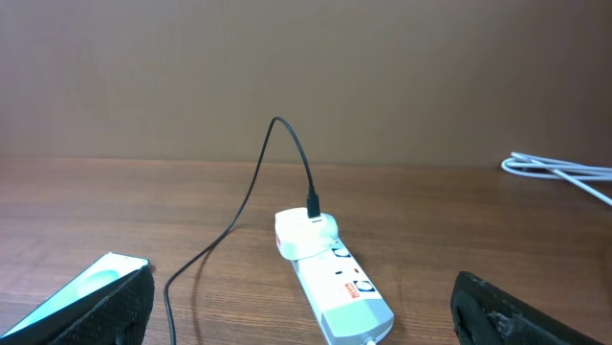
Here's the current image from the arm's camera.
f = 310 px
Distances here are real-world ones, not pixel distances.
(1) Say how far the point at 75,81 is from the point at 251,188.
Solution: Measured in 3D, the distance from the point at 75,81 to the point at 251,188 is 443 millimetres.
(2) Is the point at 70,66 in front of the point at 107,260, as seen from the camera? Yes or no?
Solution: no
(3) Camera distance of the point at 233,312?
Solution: The distance between the lens and the point at 233,312 is 311 millimetres.
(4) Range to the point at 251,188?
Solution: The distance from the camera to the point at 251,188 comes out to 552 millimetres.
